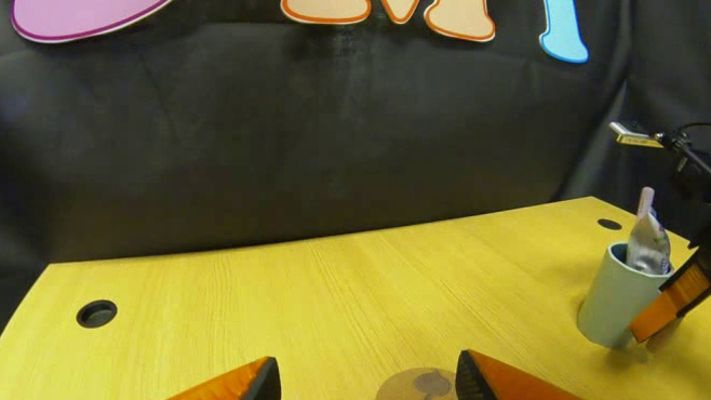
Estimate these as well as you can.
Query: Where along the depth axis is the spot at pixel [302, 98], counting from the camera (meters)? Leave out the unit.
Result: 0.410
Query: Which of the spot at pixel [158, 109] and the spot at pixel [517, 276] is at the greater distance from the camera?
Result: spot at pixel [517, 276]
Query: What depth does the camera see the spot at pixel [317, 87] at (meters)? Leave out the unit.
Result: 0.412
